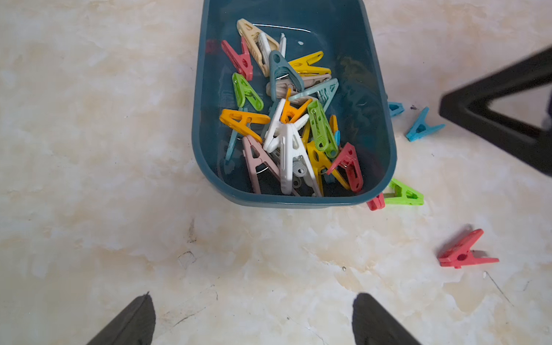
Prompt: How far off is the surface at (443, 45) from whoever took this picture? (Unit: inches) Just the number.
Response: 15

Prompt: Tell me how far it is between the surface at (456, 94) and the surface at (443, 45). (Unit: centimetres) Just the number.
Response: 25

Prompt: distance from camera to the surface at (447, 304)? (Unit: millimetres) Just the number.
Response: 245

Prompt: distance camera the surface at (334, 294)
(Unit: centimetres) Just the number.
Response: 22

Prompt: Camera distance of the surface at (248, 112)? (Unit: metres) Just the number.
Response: 0.26

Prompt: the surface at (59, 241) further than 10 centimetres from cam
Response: Yes

